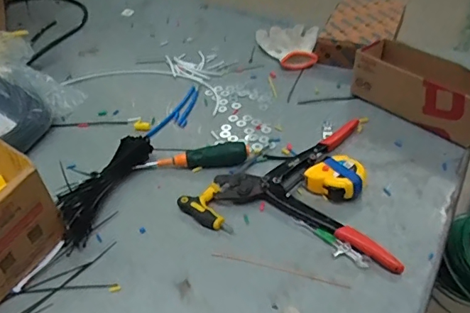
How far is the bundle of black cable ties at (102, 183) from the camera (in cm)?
66.8
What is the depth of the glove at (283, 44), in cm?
96.3
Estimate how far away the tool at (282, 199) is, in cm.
68.3
